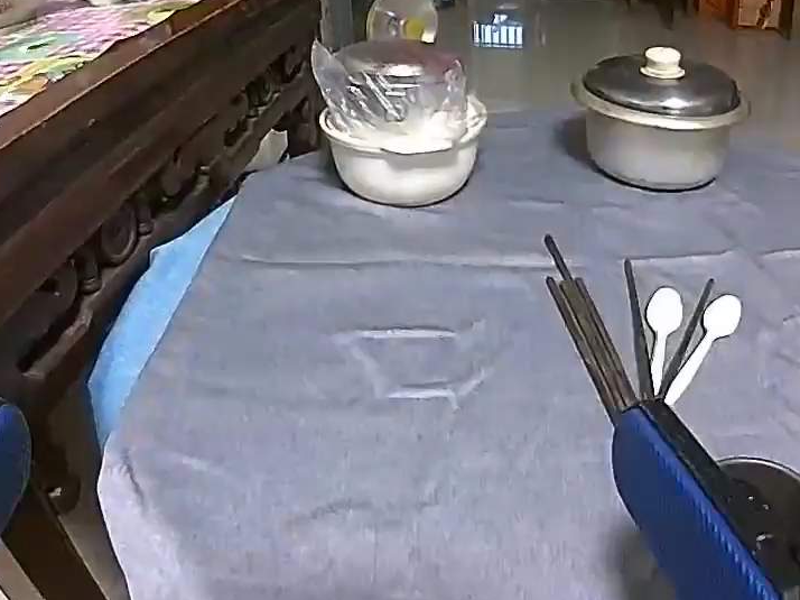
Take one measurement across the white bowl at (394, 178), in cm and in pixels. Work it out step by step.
Actual size ~ 15.2 cm
Edge pixels: (334, 160), (476, 151)
Size in the image = sqrt((476 - 334)**2 + (160 - 151)**2) = 142 px
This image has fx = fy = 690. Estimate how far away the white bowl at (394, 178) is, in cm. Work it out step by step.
Depth = focal length * actual size / size in the image = 690 * 15.2 / 142 = 73.9 cm
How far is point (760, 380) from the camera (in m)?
0.441
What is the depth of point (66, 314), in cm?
56.2
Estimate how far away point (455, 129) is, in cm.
68.7
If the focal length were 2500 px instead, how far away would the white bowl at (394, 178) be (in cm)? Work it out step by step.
Depth = focal length * actual size / size in the image = 2500 * 15.2 / 142 = 267.6 cm
